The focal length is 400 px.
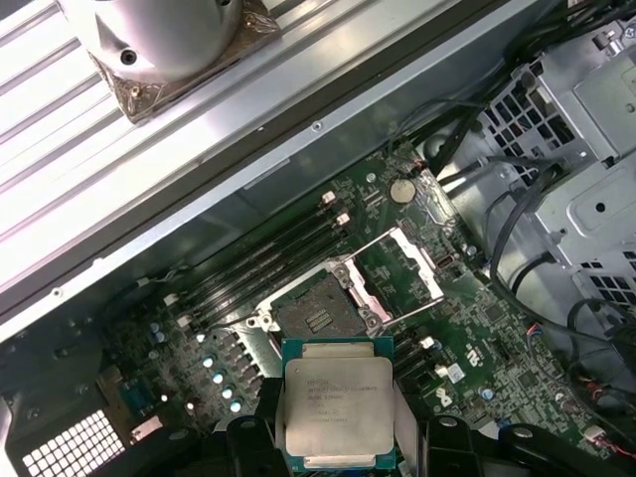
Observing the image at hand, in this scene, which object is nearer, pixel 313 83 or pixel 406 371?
pixel 406 371

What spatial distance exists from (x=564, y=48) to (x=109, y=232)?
0.285 m

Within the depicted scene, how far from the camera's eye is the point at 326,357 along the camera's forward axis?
0.159m

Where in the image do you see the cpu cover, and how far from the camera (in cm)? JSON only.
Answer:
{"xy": [423, 260], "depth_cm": 27.1}

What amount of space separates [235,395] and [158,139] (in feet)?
0.762

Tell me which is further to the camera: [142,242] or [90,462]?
[90,462]

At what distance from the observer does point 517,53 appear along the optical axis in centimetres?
27.0

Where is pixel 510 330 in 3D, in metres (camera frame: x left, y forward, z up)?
(-0.156, 0.315, -0.070)

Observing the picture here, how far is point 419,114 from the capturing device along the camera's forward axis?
309mm

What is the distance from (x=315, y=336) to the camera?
31.4cm

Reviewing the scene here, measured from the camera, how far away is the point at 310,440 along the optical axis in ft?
0.498

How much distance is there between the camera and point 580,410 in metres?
0.309

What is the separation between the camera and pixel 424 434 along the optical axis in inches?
4.32

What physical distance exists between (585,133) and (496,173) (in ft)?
0.311

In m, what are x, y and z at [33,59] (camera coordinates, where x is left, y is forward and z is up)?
(0.264, 0.365, 0.172)

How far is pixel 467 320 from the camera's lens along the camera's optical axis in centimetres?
31.6

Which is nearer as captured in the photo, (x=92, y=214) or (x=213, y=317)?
(x=213, y=317)

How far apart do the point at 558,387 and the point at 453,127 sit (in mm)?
229
